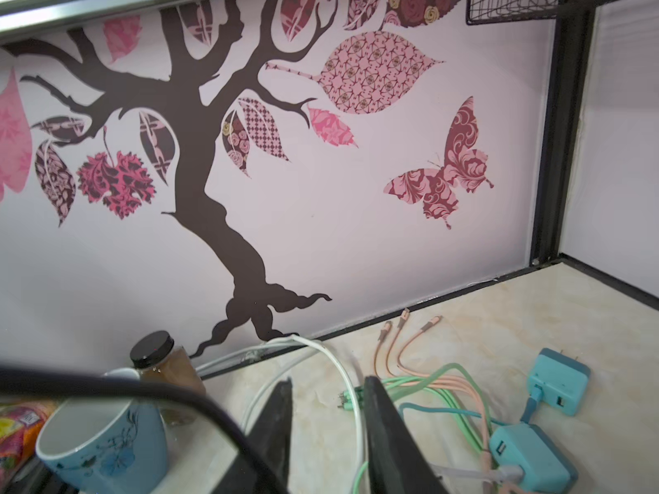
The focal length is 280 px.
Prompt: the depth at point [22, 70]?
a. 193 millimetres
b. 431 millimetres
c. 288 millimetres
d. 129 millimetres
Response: c.

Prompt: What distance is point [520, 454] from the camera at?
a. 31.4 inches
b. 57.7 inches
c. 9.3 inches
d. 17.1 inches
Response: c.

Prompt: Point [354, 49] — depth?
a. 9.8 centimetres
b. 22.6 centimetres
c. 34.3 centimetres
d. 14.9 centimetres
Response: c.

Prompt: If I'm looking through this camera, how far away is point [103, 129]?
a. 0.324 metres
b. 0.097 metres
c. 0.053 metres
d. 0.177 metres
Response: a.

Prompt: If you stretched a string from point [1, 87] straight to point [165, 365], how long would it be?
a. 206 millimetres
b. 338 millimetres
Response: b.

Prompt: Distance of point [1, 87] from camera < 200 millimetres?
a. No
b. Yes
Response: a.

